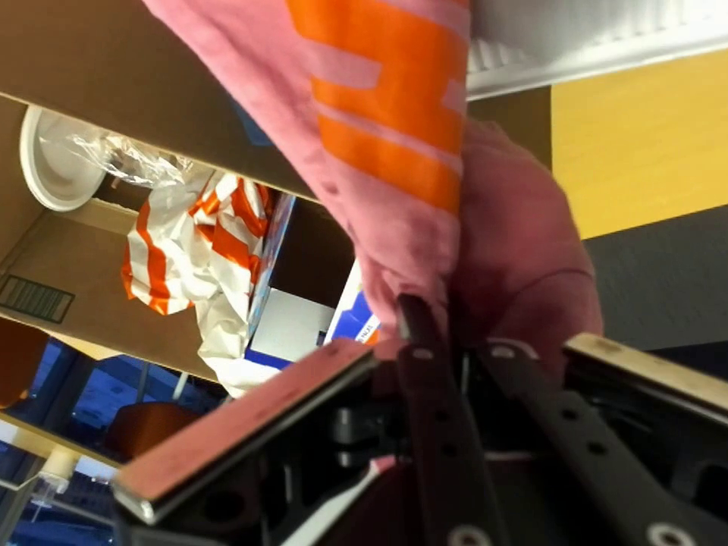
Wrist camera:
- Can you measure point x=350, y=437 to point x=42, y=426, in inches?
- 134.9 in
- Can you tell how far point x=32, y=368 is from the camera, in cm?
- Roughly 209.8 cm.
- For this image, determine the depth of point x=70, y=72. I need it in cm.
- Approximately 32.5 cm.
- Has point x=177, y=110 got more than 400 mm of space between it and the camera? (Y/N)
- N.
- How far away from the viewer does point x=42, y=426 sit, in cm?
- 295.3 cm or so.
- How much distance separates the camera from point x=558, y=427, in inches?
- 3.8 in or so.
